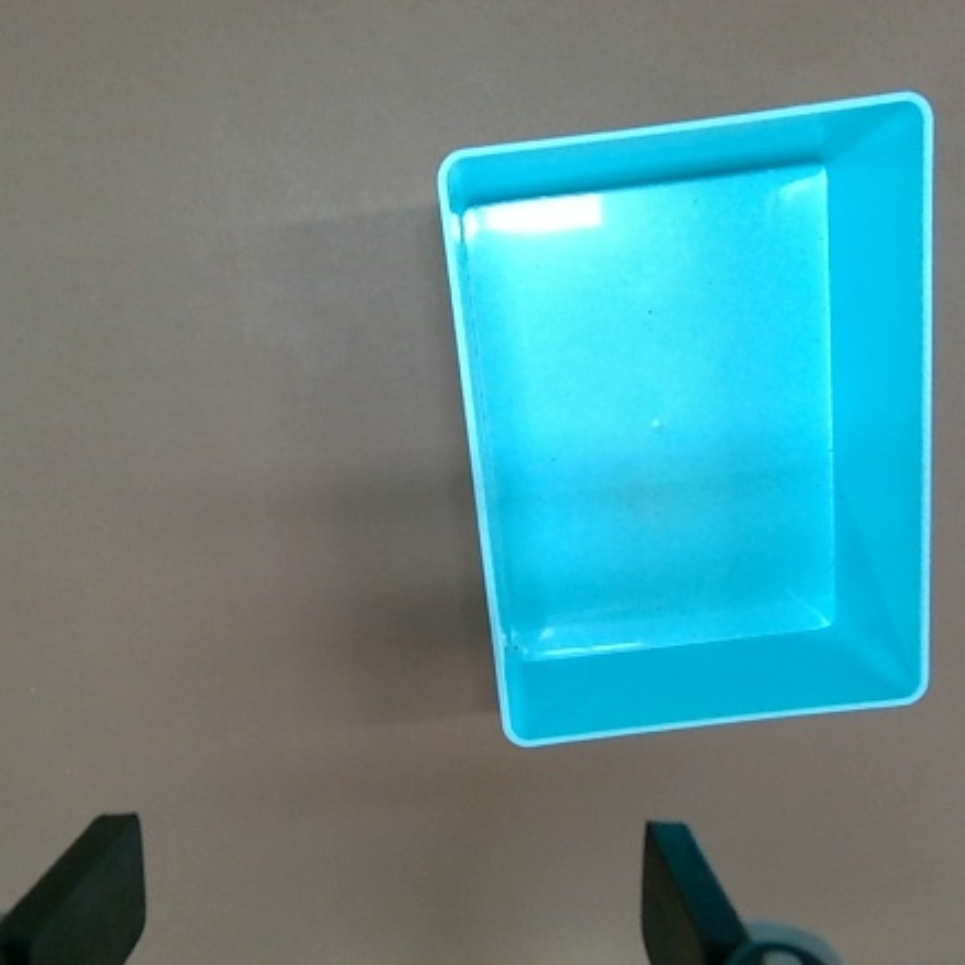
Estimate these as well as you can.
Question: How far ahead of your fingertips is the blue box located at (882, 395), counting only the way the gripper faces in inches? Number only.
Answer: 12.4

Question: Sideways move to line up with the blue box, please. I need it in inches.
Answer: right: 9.8

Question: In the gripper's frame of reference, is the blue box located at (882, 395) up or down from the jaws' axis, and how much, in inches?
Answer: up: 3.9

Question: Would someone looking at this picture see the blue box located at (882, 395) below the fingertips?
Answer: no

